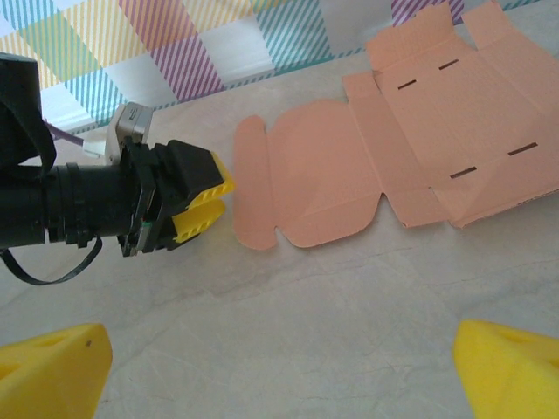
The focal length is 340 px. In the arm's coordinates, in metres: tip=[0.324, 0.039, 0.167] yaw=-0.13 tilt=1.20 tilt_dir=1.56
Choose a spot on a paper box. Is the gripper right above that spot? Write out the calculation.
Paper box: pixel (306, 175)
Where the gripper would land: below the image
Gap right in the image ~ -0.019 m
Gap up in the image ~ 0.227 m
Image right, in the arm's axes = (cos(yaw), sin(yaw)) = (cos(-0.13), sin(-0.13)) = (0.992, -0.130)
Image up, in the arm's axes = (-sin(yaw), cos(yaw)) = (0.130, 0.992)
Move = gap right * image right + gap up * image up = -0.019 * (0.992, -0.130) + 0.227 * (0.130, 0.992) = (0.011, 0.228) m
New position = tip + move = (0.324, 0.039) + (0.011, 0.228) = (0.335, 0.267) m
Distance to move = sqrt(0.011**2 + 0.228**2) = 0.228 m
Lined up (within 0.02 m)? 0.228 >= 0.02, so no
